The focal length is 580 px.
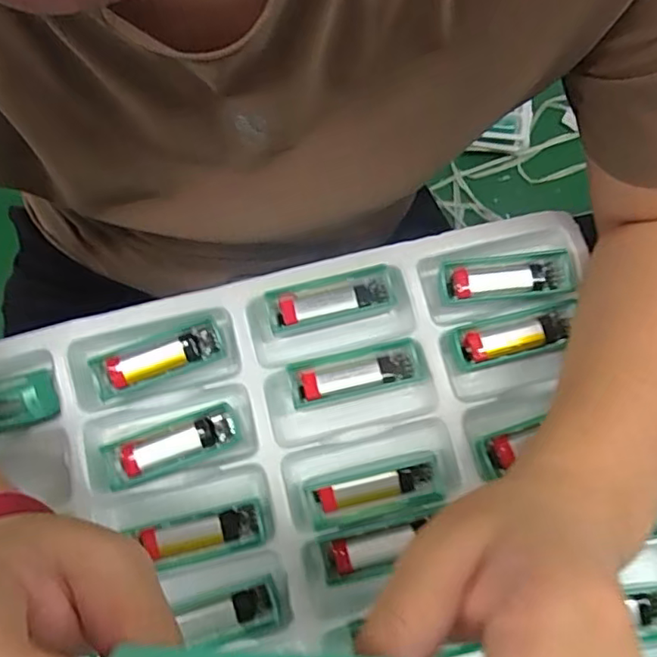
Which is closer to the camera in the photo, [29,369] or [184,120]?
[184,120]

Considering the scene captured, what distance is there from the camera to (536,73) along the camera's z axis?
10.32 inches

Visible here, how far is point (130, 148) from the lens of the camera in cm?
30.6

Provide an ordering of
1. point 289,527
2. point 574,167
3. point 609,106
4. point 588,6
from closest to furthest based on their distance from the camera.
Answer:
point 588,6
point 609,106
point 289,527
point 574,167

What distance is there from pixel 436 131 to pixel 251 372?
0.175 metres

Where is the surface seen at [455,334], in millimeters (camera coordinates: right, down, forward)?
(78, 3, 352)

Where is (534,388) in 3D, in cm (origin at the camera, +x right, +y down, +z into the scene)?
(12.9, 3.8, 36.2)

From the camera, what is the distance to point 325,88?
0.288 meters

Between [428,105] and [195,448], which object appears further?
[195,448]

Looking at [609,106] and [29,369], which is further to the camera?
[29,369]

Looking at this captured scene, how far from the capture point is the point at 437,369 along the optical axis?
1.145 ft

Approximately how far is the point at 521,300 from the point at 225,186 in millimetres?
197

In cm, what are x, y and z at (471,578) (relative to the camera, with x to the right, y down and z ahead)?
(4.2, 7.4, 16.9)

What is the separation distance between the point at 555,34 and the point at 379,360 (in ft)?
0.629

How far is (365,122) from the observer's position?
30.7 cm

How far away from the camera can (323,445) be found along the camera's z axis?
13.46 inches

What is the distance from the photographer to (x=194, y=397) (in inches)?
13.90

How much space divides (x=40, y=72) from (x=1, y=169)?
3.16 inches

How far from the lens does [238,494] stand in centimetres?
35.4

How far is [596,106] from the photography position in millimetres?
284

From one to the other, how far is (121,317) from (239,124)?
0.463ft

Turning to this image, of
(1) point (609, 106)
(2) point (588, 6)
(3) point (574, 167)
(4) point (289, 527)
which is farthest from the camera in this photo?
(3) point (574, 167)

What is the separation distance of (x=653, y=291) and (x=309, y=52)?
21.2cm
